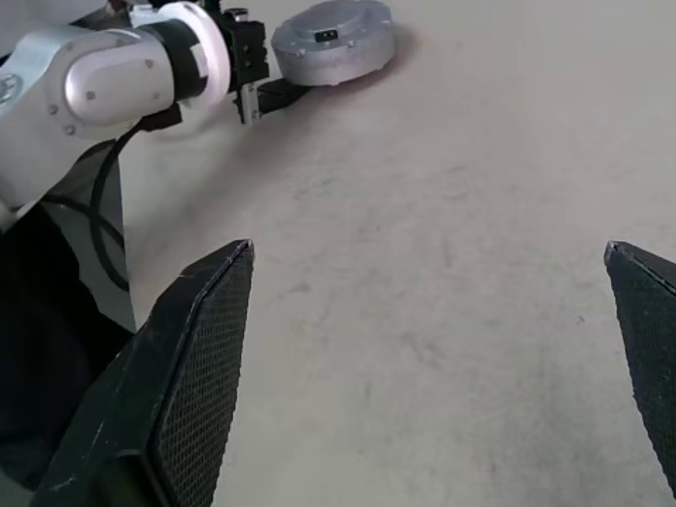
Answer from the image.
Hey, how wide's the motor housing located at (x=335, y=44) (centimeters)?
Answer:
8.4 centimeters.
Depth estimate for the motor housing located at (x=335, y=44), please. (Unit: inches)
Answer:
14.7 inches.
